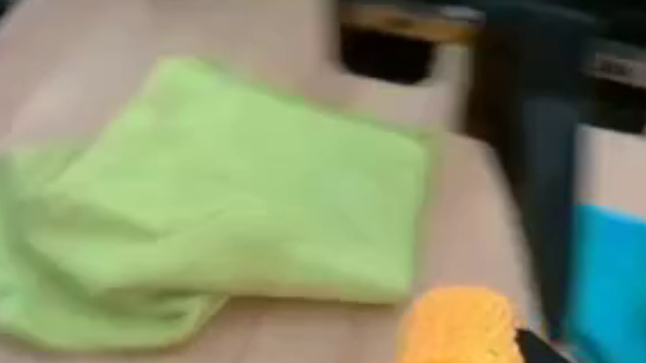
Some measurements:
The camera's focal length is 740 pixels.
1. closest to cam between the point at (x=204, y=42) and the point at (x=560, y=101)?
The point at (x=560, y=101) is nearer the lens.
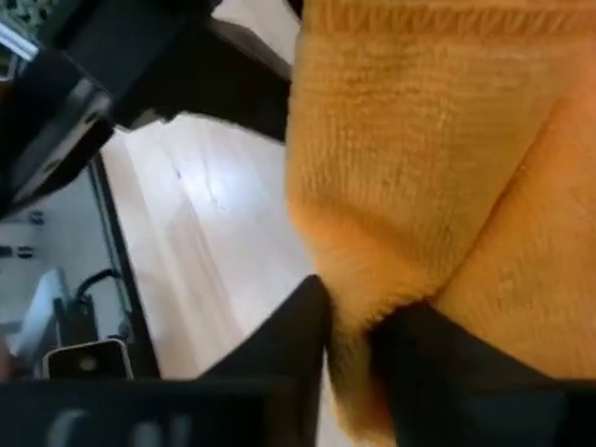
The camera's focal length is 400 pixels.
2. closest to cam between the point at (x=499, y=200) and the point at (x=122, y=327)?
The point at (x=499, y=200) is nearer the lens.
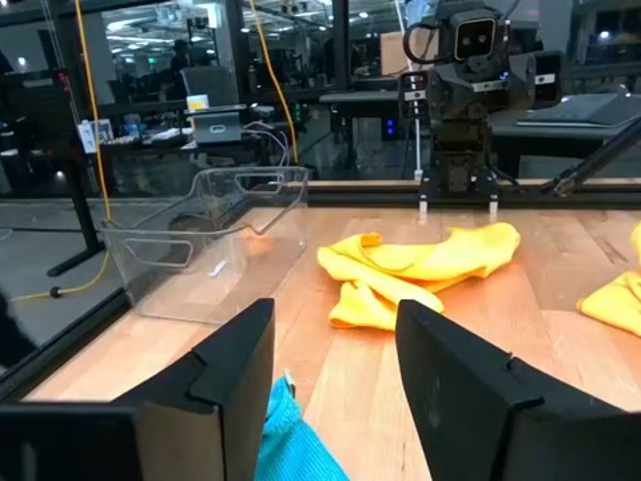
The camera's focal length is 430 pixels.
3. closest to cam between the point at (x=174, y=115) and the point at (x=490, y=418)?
The point at (x=490, y=418) is nearer the lens.
